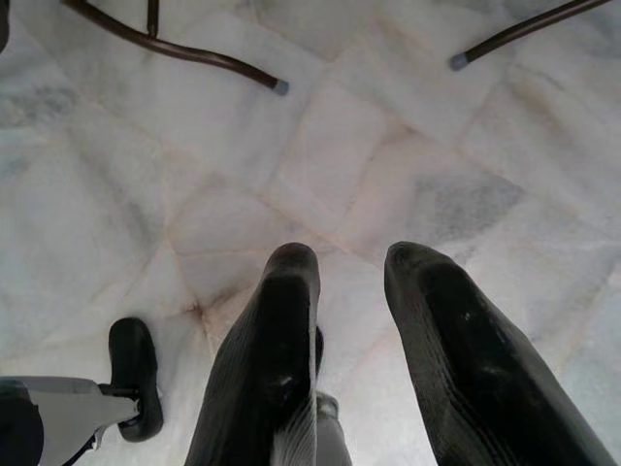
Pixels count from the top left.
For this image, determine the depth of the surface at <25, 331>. Roughly 26.8 inches
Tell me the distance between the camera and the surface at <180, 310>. Roughly 26.4 inches
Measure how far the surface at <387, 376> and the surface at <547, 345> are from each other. Roughly 10.5 inches
